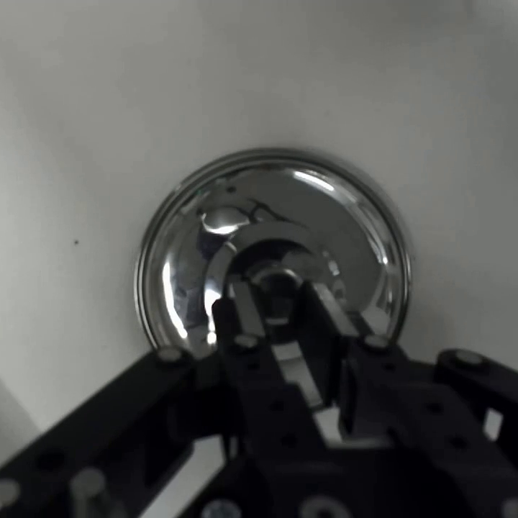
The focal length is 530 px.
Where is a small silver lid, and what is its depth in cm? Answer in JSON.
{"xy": [280, 196], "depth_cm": 18.3}
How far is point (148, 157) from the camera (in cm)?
18.7
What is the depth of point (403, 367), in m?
0.121
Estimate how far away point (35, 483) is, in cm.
8.4
